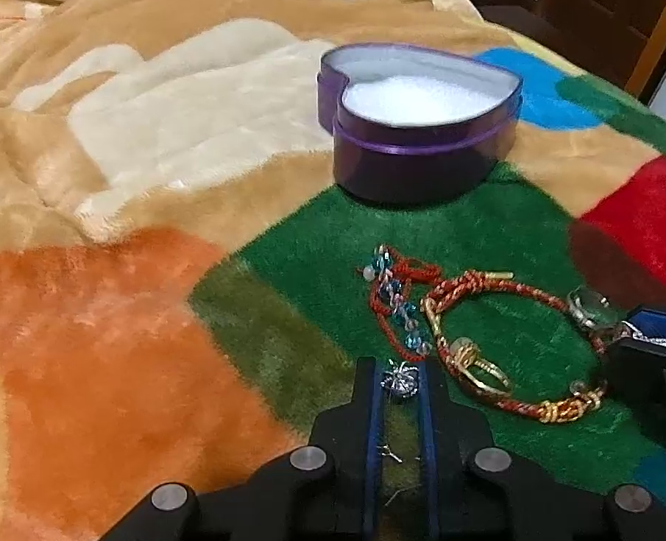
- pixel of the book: no book visible
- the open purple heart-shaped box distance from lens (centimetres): 15.8
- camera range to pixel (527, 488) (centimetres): 6.7
